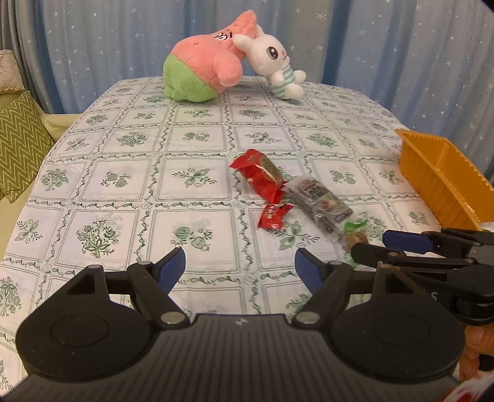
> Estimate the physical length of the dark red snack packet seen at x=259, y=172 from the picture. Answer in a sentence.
The true length of the dark red snack packet seen at x=259, y=172, not its pixel size, is 0.063 meters.
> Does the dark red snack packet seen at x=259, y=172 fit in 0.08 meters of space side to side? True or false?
True.
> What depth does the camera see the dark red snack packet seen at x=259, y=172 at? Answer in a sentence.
Looking through the camera, the dark red snack packet seen at x=259, y=172 is about 0.240 meters away.
